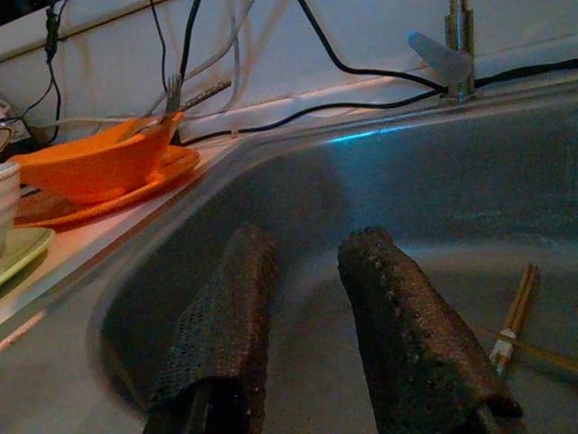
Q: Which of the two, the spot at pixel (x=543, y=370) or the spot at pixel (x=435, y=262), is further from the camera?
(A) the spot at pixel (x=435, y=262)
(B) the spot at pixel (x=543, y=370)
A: A
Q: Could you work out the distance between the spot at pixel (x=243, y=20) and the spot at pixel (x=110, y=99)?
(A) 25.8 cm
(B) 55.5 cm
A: A
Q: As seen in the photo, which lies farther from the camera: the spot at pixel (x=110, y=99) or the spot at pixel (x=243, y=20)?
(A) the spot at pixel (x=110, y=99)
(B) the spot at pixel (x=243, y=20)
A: A
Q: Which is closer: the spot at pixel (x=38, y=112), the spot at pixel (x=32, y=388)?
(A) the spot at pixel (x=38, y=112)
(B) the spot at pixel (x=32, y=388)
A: B
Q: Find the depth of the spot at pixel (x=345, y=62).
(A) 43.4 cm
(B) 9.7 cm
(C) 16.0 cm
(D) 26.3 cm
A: A
